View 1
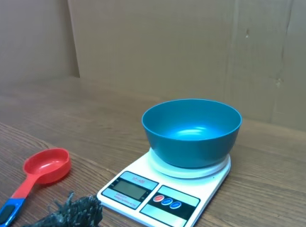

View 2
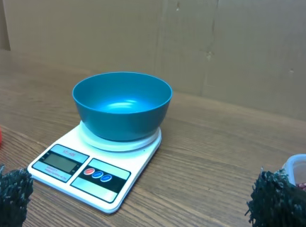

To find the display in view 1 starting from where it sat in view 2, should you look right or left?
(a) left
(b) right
(b)

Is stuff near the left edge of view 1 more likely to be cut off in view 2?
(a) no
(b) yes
(b)

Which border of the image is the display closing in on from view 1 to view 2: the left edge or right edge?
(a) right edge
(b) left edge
(b)

